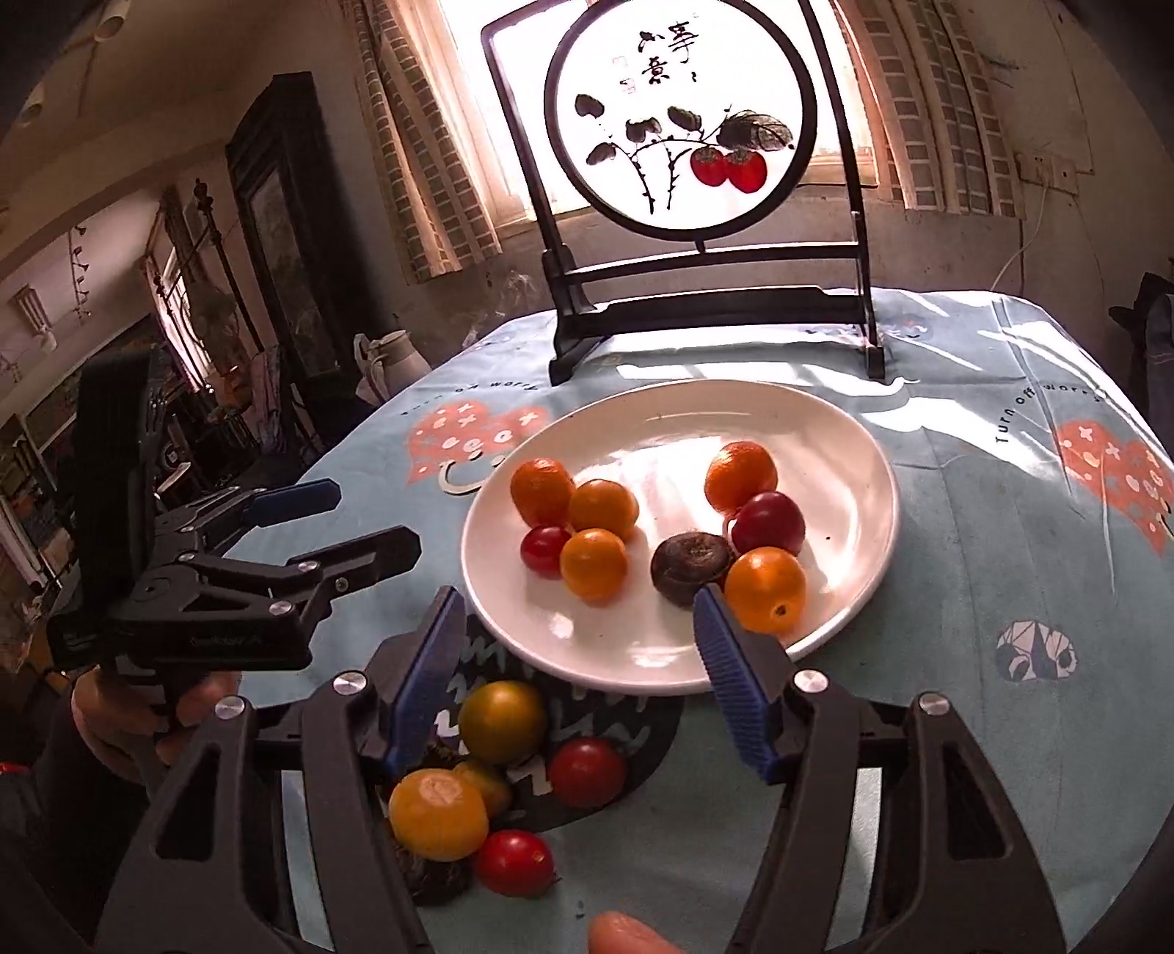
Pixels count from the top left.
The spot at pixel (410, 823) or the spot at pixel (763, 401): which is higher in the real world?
It's the spot at pixel (410, 823).
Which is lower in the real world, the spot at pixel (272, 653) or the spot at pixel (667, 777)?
It's the spot at pixel (667, 777).
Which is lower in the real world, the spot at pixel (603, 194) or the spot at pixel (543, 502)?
The spot at pixel (543, 502) is lower.
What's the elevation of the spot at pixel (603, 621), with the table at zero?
It's 0.000 metres up.
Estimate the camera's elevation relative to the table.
The camera is at 0.186 metres.
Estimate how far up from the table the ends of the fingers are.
I'd estimate 0.084 metres.
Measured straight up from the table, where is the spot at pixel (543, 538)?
It's 0.026 metres up.
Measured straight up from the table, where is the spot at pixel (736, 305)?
It's 0.038 metres up.
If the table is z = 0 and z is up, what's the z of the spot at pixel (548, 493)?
Its height is 0.036 metres.
